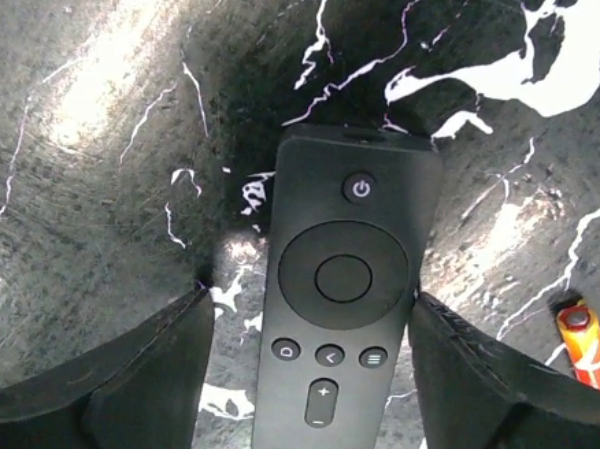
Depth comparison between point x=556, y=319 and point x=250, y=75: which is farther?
That would be point x=556, y=319.
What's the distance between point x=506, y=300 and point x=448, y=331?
My estimate is 5.3 centimetres.
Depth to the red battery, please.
About 14.8 centimetres from the camera.
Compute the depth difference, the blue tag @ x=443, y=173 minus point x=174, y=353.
The camera can't see the blue tag from here.
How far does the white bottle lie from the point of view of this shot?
I'd need a view that shows the white bottle, and this one doesn't.
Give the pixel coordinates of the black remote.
x=334, y=337
